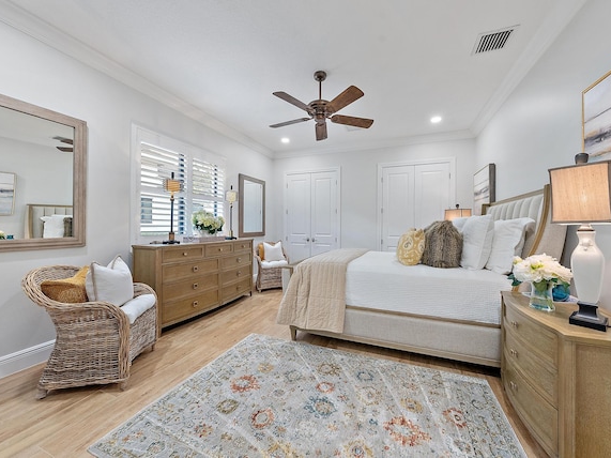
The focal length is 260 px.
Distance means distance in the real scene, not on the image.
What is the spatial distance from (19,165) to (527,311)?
3580 mm

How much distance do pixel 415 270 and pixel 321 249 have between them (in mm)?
3204

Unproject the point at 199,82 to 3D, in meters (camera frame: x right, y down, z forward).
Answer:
(-1.19, -1.66, 2.98)

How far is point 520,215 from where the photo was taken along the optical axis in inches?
92.3

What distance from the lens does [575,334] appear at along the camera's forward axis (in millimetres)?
1053

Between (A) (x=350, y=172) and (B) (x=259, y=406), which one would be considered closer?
(B) (x=259, y=406)

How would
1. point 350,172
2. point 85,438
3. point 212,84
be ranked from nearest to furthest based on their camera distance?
point 85,438 < point 212,84 < point 350,172

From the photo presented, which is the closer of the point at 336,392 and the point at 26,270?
the point at 336,392

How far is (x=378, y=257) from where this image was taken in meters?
2.88

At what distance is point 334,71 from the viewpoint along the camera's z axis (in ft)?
8.78

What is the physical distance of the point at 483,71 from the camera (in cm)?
266

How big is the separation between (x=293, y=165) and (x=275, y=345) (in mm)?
3997

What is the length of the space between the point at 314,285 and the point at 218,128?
3.05 metres

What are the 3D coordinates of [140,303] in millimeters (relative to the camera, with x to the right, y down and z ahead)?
(-1344, 608, 2165)

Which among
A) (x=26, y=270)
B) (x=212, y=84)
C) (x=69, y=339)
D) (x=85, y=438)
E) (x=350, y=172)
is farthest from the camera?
(x=350, y=172)

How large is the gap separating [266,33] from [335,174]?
10.7 feet

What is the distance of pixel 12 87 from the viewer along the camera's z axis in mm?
2044

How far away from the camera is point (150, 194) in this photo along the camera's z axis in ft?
10.4

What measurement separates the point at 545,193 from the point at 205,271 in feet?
11.3

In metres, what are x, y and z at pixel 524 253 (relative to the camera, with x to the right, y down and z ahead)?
(1.76, 0.19, 2.03)

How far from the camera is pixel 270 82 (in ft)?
9.61

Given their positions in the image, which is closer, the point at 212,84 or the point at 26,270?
the point at 26,270

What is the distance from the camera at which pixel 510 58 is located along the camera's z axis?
7.95 ft
